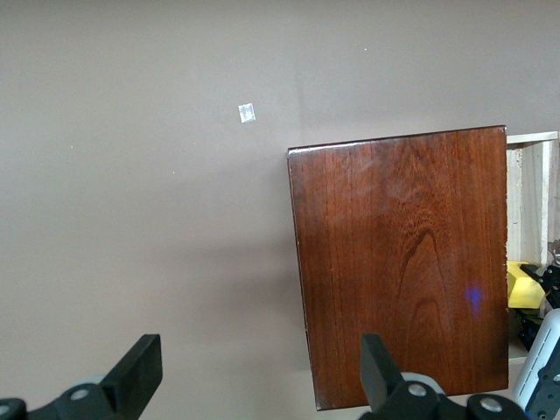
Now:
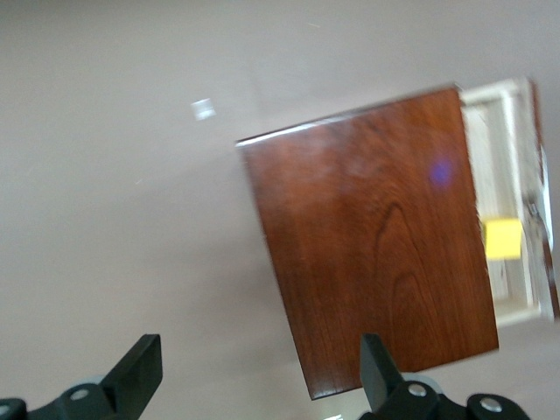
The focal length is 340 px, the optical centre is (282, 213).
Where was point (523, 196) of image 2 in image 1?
[550, 243]
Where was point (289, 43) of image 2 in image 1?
[339, 62]
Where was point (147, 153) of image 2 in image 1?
[186, 147]
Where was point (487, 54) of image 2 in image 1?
[527, 101]
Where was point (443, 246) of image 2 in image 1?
[468, 278]
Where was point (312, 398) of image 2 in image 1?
[317, 409]
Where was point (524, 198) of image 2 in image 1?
[550, 245]
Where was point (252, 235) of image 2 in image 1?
[274, 241]
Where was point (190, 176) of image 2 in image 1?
[224, 174]
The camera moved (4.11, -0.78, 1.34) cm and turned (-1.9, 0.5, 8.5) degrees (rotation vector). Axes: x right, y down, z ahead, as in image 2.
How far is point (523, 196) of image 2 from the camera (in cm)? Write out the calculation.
Match in image 1: (550, 243)
Lens distortion: small
With the camera's turn undone = (550, 243) rotated by (1.9, -0.5, -8.5) degrees = (546, 192)
Disparity in x = 546 − 523 = 23 px
Pixels from centre = 546 − 282 = 264 px
Depth = (focal length × move right − pixels from centre × move ahead) ÷ disparity = (340 × 4.11 − 264 × 1.34) ÷ 23 = (1397.4 − 353.76) ÷ 23 = 1043.64 ÷ 23 = 45.4 cm
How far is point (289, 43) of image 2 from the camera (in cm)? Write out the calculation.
Match in image 1: (339, 62)
Lens distortion: small
With the camera's turn undone = (339, 62) rotated by (1.9, -0.5, -8.5) degrees = (313, 42)
Disparity in x = 313 − 289 = 24 px
Pixels from centre = 313 − 282 = 31 px
Depth = (focal length × move right − pixels from centre × move ahead) ÷ disparity = (340 × 4.11 − 31 × 1.34) ÷ 24 = (1397.4 − 41.54) ÷ 24 = 1355.86 ÷ 24 = 56.5 cm
